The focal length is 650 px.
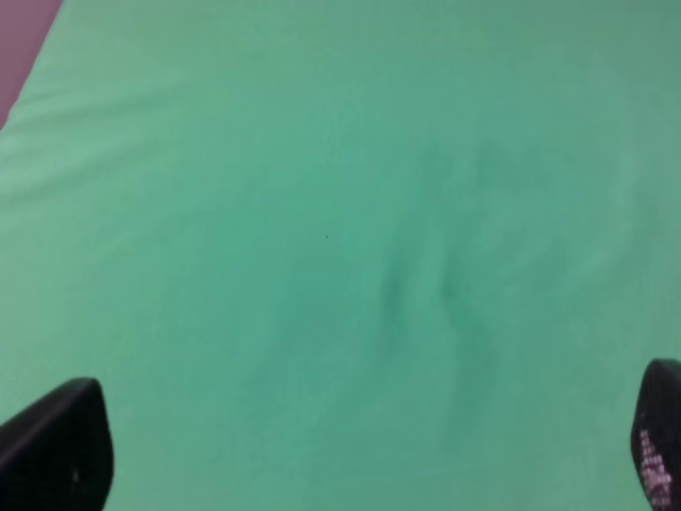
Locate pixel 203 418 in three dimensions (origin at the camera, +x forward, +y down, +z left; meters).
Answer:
(0.342, 0.088, 0.071)

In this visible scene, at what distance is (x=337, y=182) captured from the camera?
16.65 inches

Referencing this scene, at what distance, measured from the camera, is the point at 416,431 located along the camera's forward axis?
340 mm

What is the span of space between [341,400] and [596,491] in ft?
0.44

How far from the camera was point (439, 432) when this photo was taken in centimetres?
34.0

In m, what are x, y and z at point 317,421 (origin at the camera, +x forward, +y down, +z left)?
(0.343, 0.089, 0.011)

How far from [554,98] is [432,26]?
4.35 inches

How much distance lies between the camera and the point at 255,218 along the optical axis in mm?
407

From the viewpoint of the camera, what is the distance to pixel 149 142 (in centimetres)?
43.7

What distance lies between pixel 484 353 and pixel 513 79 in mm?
219

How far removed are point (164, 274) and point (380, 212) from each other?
138 millimetres

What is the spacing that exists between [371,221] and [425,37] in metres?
0.17

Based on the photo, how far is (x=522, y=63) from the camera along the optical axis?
483mm

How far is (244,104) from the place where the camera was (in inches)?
17.97

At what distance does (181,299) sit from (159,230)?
0.05 m

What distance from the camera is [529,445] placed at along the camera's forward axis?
0.34m

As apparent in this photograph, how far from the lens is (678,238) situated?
406mm

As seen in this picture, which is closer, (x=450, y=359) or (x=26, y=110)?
(x=450, y=359)

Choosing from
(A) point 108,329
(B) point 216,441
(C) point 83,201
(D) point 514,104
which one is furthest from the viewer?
(D) point 514,104

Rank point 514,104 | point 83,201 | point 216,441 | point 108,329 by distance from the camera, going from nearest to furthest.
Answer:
1. point 216,441
2. point 108,329
3. point 83,201
4. point 514,104

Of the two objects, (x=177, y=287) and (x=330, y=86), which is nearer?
(x=177, y=287)

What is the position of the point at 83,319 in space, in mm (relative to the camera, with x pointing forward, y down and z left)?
(371, 39, 145)

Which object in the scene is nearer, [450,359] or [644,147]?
[450,359]
